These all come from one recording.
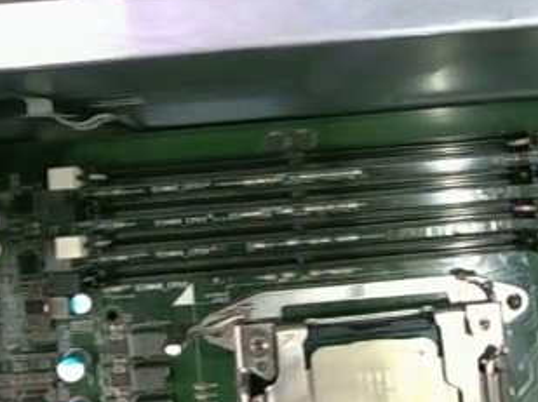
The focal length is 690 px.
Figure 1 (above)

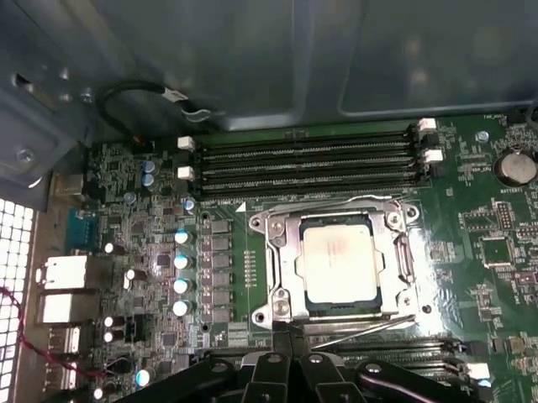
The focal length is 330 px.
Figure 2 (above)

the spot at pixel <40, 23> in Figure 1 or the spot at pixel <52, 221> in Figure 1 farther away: the spot at pixel <52, 221> in Figure 1
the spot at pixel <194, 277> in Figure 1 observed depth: 21.6 centimeters
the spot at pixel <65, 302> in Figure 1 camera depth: 20.9 centimeters
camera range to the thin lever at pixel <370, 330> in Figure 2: 18.3 centimeters
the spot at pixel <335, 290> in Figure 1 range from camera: 21.8 centimeters
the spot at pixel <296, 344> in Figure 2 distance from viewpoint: 13.3 centimeters
